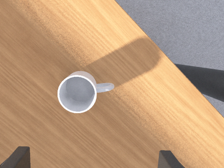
Tell me the gap between the fingertips and the mug. (Unit: mm)
Answer:
313
